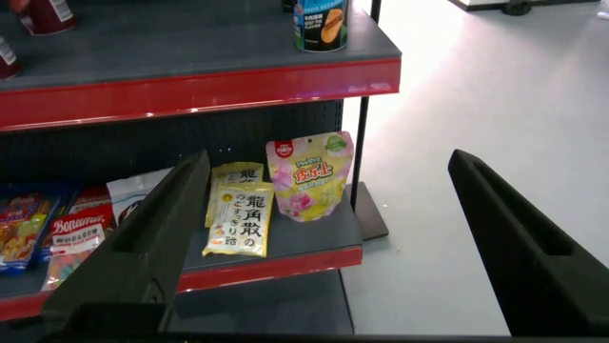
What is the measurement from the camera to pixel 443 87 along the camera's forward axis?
201.1 centimetres

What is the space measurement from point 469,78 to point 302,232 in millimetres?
1913

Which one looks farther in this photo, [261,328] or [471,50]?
[471,50]

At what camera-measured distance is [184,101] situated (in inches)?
13.64

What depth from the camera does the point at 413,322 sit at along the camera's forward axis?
1.062 meters

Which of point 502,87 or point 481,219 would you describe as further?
point 502,87

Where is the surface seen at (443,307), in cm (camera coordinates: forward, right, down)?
(109.7, 47.8, 46.9)

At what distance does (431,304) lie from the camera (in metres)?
1.103

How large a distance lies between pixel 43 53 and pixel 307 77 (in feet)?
1.105

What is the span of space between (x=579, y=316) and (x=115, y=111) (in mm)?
395

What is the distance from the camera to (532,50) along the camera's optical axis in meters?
2.349

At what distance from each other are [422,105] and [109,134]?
1.667 m

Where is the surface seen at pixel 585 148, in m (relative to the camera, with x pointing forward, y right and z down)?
(1.671, 1.472, -0.128)

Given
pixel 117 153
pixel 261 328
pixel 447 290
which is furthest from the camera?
pixel 447 290

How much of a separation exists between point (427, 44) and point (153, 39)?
7.889 ft

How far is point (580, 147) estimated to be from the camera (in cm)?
167.6

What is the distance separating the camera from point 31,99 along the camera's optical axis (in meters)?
0.327

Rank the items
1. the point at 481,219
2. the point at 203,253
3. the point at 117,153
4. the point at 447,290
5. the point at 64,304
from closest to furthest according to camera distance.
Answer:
1. the point at 64,304
2. the point at 481,219
3. the point at 203,253
4. the point at 117,153
5. the point at 447,290

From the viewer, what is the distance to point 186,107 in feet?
1.145

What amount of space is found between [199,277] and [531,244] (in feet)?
2.176

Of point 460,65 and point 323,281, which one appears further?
point 460,65

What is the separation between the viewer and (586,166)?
1.583 m

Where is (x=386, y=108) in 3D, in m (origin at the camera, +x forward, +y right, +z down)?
(1.863, 0.476, -0.378)
